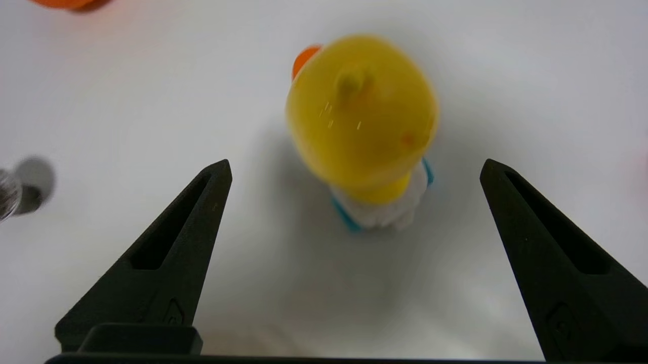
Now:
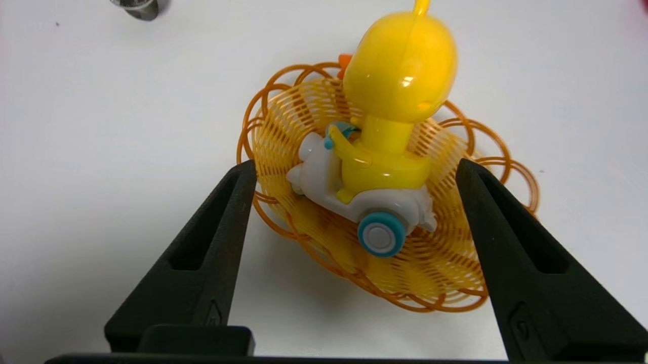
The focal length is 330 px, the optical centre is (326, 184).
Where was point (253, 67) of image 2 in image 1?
hidden
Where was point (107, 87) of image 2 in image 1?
out of view
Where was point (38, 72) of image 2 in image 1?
out of view
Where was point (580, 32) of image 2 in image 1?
[581, 203]
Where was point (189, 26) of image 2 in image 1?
[77, 210]
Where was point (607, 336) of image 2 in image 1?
on the gripper
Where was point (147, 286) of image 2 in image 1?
on the gripper
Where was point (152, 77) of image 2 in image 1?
[35, 278]
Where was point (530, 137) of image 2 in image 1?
out of view
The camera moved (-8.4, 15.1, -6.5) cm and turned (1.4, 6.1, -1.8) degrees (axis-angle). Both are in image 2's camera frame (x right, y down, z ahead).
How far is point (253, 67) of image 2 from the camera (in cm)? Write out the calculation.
Match in image 1: hidden, so can't triangulate
Estimated depth ≈ 26.7 cm
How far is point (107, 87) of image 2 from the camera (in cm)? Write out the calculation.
Match in image 1: out of view, so can't triangulate
Estimated depth ≈ 26.3 cm
